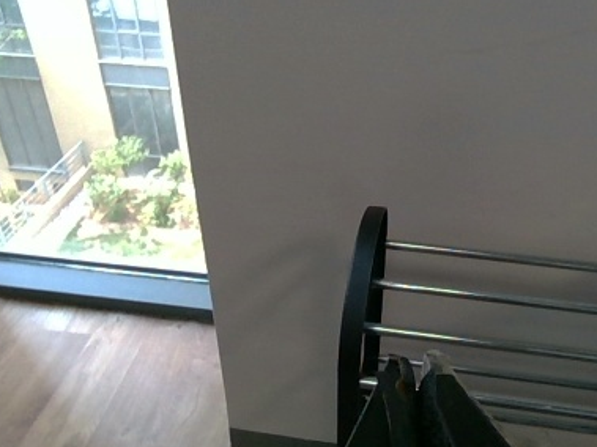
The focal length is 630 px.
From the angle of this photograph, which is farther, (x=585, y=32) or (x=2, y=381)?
(x=2, y=381)

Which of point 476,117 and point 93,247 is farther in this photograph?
point 93,247

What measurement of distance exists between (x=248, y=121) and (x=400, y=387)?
0.520 meters

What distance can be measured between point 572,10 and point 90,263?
1061mm

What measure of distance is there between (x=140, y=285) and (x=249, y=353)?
21.88 inches

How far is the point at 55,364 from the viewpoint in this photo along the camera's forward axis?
3.787ft

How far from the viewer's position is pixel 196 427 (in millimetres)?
1030

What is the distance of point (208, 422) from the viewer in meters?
1.038

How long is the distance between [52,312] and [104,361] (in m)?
0.184

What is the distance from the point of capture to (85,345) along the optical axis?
1.188m

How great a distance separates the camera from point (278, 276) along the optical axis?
0.684 metres

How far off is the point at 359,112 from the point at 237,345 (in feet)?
1.118

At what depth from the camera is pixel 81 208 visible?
3.978 ft

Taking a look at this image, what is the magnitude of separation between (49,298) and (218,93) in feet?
2.793

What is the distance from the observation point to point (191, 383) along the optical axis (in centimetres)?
110.9

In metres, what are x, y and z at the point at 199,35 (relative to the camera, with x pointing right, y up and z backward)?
(-0.084, 0.161, -0.553)

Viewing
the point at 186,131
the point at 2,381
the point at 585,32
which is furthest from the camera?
the point at 2,381

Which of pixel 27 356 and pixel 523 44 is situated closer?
pixel 523 44

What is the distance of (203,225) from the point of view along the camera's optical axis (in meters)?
0.669

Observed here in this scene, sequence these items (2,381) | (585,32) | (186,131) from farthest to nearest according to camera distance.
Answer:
(2,381) > (186,131) > (585,32)

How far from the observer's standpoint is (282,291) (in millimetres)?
695

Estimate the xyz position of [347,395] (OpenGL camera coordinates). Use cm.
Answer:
(3.7, -13.0, -46.8)

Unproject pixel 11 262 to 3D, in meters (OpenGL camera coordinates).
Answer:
(-0.578, -0.079, -1.321)
